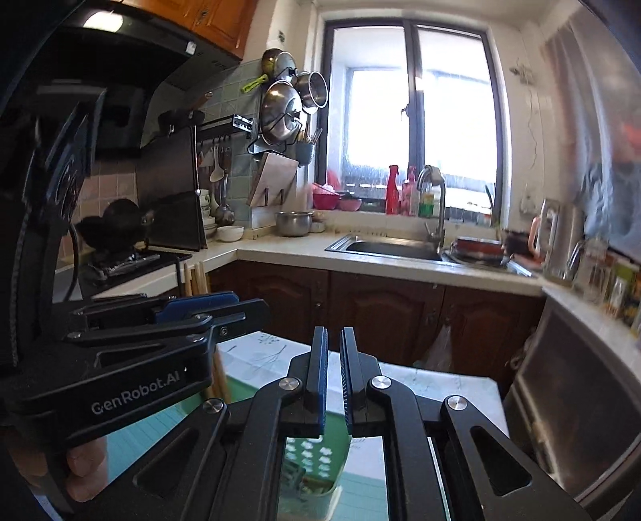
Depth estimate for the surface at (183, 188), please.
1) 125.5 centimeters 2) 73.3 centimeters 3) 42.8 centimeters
2)
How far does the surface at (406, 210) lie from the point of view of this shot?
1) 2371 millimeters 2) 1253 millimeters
2)
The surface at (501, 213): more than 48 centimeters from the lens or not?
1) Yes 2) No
1)
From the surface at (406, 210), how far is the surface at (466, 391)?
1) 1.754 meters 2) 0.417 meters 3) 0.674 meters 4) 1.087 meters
4)
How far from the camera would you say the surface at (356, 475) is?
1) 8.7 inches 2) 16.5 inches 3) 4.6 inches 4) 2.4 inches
1)
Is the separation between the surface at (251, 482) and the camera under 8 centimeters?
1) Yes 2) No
1)
